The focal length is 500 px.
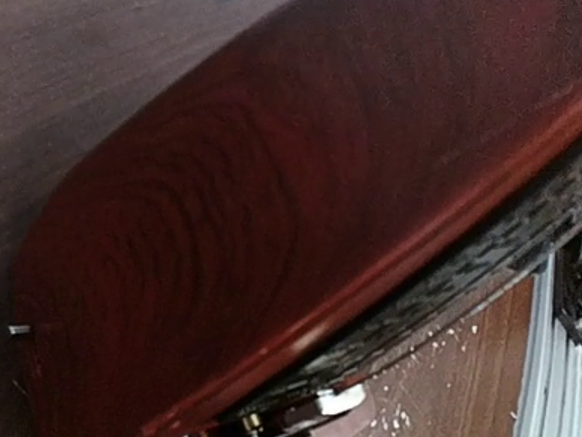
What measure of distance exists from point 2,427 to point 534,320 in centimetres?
40.4

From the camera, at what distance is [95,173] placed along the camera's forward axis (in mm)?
118

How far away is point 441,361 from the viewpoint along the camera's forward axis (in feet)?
0.941

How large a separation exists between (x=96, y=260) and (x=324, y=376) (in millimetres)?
60

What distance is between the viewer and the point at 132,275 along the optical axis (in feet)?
0.342

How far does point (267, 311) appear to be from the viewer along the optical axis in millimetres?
81

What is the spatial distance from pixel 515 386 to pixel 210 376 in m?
0.314

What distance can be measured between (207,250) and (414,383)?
0.688 ft

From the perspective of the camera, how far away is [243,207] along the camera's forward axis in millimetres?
86

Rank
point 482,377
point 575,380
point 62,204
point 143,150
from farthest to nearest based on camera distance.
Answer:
point 575,380 > point 482,377 > point 62,204 > point 143,150

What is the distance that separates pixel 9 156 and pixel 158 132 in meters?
0.117

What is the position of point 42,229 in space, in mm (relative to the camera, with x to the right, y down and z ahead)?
(-73, 2, 137)

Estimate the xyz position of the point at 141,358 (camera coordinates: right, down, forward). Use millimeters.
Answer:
(-31, 29, 99)

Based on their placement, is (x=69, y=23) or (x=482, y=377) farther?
(x=482, y=377)

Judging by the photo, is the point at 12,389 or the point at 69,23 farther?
the point at 69,23

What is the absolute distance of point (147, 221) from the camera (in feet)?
0.336

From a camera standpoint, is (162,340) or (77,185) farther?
(77,185)

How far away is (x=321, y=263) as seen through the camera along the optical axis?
2.99 inches

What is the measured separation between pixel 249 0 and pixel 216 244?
32.2cm

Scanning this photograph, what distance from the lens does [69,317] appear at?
0.121 meters

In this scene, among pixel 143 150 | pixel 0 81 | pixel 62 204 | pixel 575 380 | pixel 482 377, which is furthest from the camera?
pixel 575 380

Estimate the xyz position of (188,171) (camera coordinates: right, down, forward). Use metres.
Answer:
(-0.020, -0.009, 0.096)

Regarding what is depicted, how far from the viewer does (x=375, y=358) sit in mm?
102
